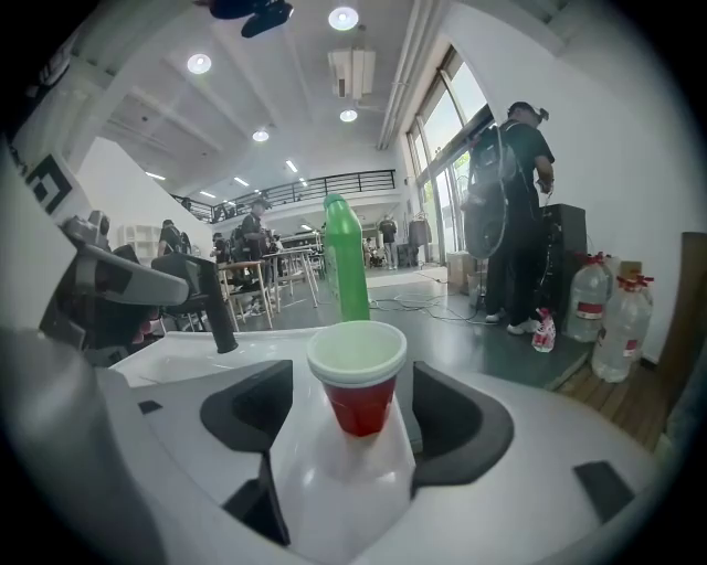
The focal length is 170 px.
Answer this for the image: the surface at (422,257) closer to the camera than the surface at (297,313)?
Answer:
nope
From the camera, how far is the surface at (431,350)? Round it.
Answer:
95 cm
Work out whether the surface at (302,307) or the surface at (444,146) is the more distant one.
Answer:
the surface at (444,146)
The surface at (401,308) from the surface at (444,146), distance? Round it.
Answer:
359 cm
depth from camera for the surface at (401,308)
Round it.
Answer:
173 cm
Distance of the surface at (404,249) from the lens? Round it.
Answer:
509 cm
